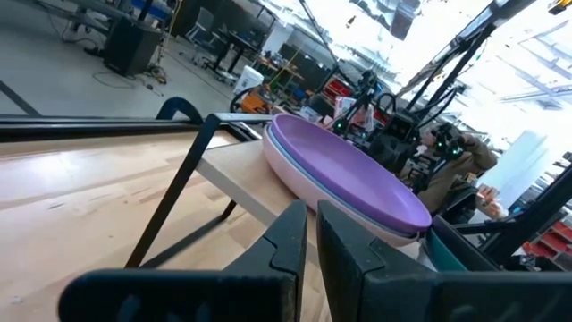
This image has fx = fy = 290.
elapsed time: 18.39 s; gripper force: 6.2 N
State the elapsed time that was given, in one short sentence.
The elapsed time is 18.39 s.
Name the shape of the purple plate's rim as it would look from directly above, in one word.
Round
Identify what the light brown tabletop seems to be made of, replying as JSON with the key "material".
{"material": "wood"}
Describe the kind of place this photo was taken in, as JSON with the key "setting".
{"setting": "indoor workshop or robotics lab"}
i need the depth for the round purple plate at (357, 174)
13.6 in.
